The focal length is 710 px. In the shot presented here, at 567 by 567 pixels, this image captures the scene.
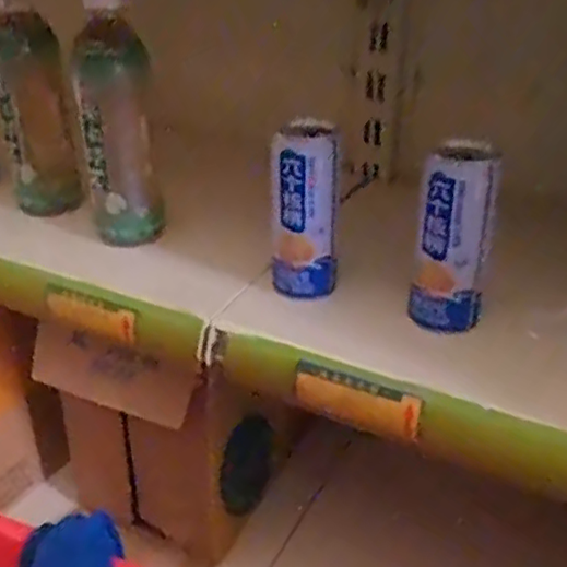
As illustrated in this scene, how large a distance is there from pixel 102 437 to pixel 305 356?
1.249 feet

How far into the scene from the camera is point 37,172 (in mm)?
671

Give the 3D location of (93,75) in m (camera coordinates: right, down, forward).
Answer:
(-0.156, -0.170, 0.576)

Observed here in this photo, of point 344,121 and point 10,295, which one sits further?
point 344,121

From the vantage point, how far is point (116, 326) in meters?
0.58

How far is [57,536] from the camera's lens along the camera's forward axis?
24.72 inches

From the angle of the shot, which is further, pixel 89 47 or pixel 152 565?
pixel 152 565

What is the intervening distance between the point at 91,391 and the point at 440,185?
0.41 metres

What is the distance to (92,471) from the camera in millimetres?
822

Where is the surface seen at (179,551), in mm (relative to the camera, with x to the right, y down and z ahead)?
(-120, 309, 825)

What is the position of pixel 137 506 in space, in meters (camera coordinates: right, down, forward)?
(-0.167, 0.254, 0.813)

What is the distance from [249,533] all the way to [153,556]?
0.12 meters

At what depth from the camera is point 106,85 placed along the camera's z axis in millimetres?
576

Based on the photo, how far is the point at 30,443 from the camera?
888 millimetres

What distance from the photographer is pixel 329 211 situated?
528 mm

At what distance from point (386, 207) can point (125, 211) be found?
0.34 meters

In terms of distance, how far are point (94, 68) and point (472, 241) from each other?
0.33 meters

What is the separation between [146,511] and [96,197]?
15.27 inches

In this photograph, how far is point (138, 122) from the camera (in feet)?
1.93

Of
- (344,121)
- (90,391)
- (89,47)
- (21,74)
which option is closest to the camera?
(89,47)

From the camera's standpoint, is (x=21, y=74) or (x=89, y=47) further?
(x=21, y=74)

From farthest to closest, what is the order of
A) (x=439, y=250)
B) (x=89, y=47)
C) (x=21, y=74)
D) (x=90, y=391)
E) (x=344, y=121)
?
(x=344, y=121) → (x=90, y=391) → (x=21, y=74) → (x=89, y=47) → (x=439, y=250)

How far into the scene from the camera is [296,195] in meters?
0.51
